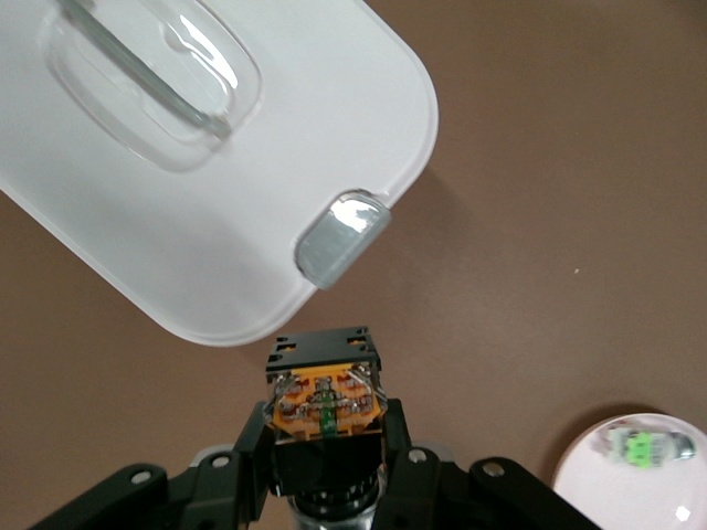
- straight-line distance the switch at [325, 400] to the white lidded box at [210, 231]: 16.8 cm
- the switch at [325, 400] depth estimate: 12.7 cm
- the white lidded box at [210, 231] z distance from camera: 26.2 cm
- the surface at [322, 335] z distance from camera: 15.1 cm
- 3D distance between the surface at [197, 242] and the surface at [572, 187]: 36.2 cm
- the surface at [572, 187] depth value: 42.7 cm
